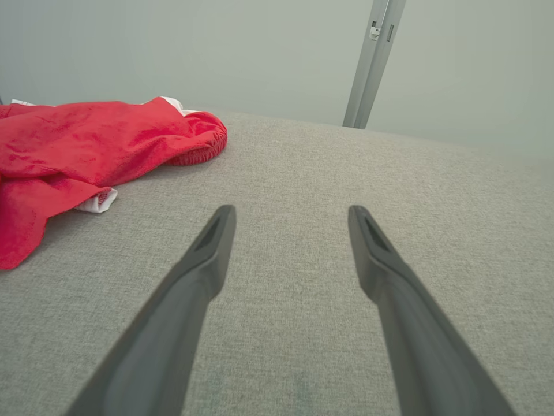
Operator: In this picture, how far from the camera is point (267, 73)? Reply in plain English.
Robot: Its depth is about 69.5cm.
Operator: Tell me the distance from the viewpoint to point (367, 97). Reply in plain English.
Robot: Roughly 72.7cm.
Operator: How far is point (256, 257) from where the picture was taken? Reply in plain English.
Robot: Roughly 21.8cm from the viewpoint.
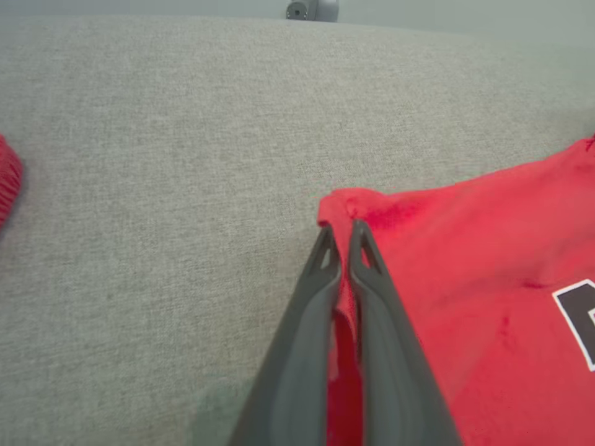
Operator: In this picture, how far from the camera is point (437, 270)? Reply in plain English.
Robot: Its depth is about 14.9cm.
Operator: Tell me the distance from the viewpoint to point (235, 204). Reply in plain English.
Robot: Roughly 16.1cm.
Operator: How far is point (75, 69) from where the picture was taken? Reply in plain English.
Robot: Roughly 19.6cm from the viewpoint.
